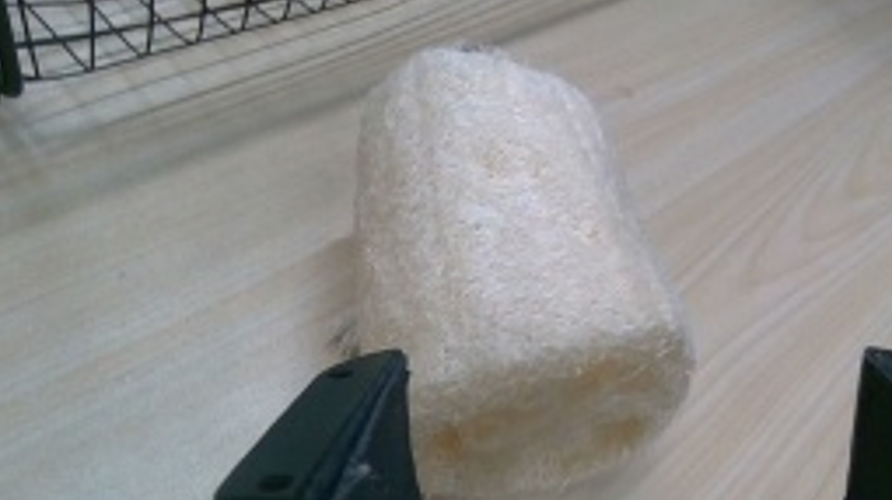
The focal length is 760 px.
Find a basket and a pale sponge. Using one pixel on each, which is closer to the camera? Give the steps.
Basket: pixel (36, 8), depth ~ 18.3 cm
Pale sponge: pixel (526, 305), depth ~ 12.4 cm
Compare the depths: 12.4 < 18.3
Answer: pale sponge
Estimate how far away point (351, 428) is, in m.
0.08
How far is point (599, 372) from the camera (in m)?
0.13
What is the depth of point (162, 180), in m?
0.18
